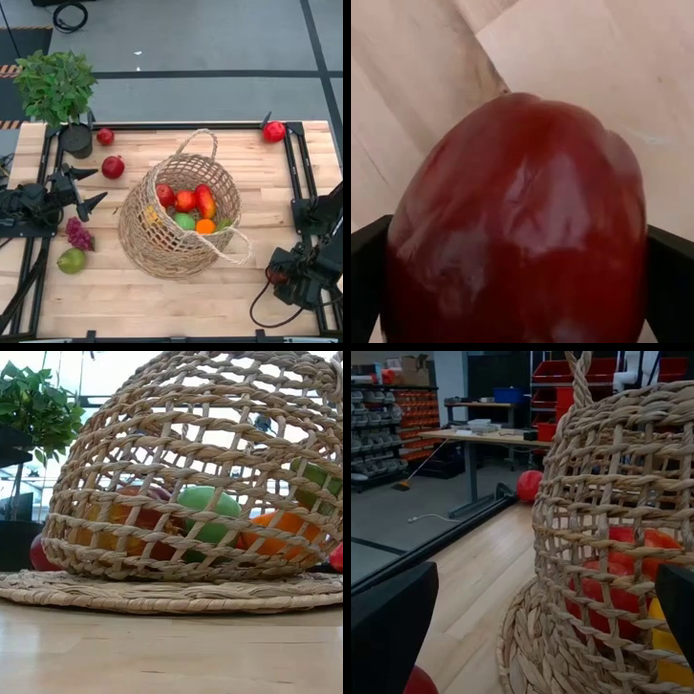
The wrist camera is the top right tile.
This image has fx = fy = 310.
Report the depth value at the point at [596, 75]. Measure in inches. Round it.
approx. 5 in
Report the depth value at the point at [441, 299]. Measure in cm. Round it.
approx. 7 cm
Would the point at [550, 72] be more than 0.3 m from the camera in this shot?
no
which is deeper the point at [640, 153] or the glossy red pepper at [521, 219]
the point at [640, 153]
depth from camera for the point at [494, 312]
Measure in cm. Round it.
approx. 6 cm
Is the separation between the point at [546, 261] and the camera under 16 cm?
yes
